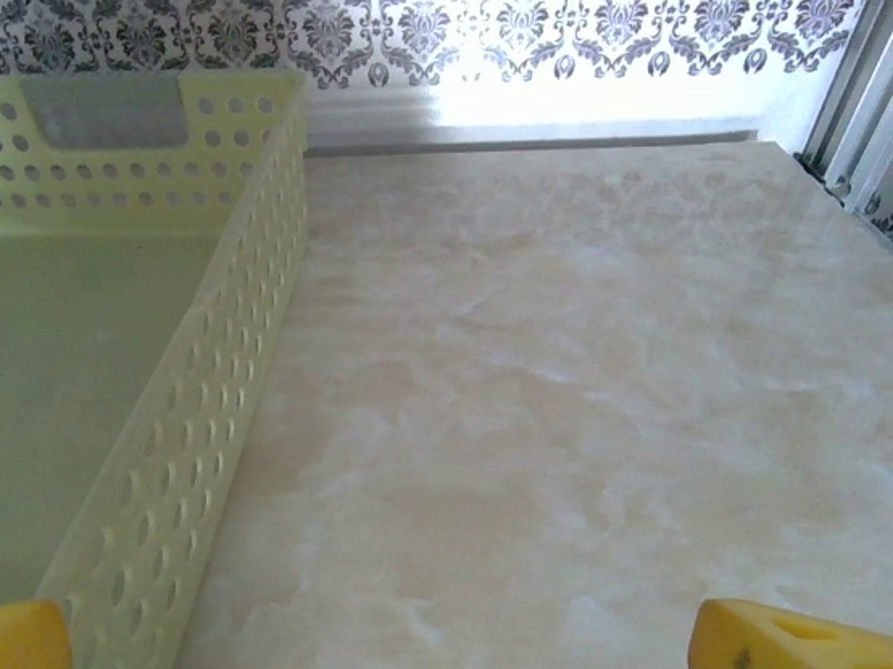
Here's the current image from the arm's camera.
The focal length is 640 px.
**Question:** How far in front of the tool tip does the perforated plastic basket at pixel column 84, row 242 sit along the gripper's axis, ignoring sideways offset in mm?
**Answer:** Looks like 283 mm.

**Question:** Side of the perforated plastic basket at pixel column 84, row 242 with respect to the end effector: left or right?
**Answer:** Left, I think.

